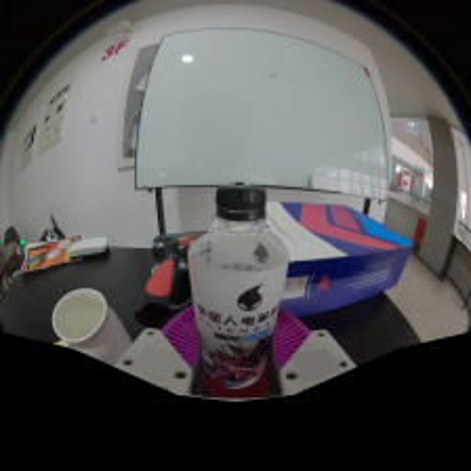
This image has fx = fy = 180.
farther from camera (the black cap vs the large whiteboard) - the large whiteboard
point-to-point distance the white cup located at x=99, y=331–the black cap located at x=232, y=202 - 16 centimeters
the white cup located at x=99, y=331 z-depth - 11 centimeters
